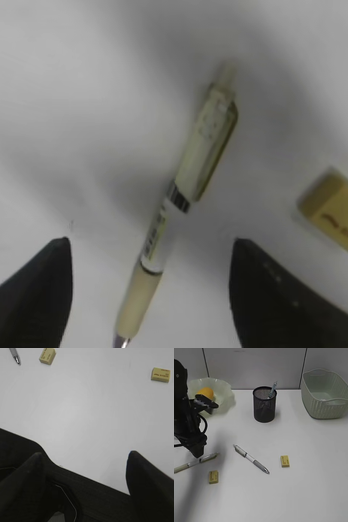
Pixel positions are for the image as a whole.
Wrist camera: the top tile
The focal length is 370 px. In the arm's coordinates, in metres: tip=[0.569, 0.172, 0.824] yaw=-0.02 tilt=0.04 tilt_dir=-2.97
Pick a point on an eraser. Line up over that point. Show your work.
Eraser: pixel (342, 223)
Spot straight below the gripper: (153, 204)
Error right in the picture ~ 0.080 m
Error up in the picture ~ -0.003 m
Picture right, in the arm's axes = (cos(yaw), sin(yaw)) = (cos(-0.02), sin(-0.02)) = (1.000, -0.020)
Picture up, in the arm's axes = (-sin(yaw), cos(yaw)) = (0.020, 1.000)
Move = error right * picture right + error up * picture up = 0.080 * (1.000, -0.020) + (-0.003) * (0.020, 1.000) = (0.080, -0.005) m
Target = tip + move = (0.569, 0.172) + (0.080, -0.005) = (0.649, 0.167) m
Length of the move = sqrt(0.080**2 + (-0.005)**2) = 0.080 m
Lined up already (within 0.02 m)? 0.080 >= 0.02, so no
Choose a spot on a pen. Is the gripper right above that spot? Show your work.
Pen: pixel (183, 200)
Spot straight below the gripper: (153, 204)
Error right in the picture ~ 0.013 m
Error up in the picture ~ 0.006 m
Picture right, in the arm's axes = (cos(yaw), sin(yaw)) = (cos(-0.02), sin(-0.02)) = (1.000, -0.020)
Picture up, in the arm's axes = (-sin(yaw), cos(yaw)) = (0.020, 1.000)
Move = error right * picture right + error up * picture up = 0.013 * (1.000, -0.020) + 0.006 * (0.020, 1.000) = (0.013, 0.006) m
Target = tip + move = (0.569, 0.172) + (0.013, 0.006) = (0.582, 0.178) m
Length of the move = sqrt(0.013**2 + 0.006**2) = 0.014 m
Lined up (within 0.02 m)? 0.014 < 0.02, so yes
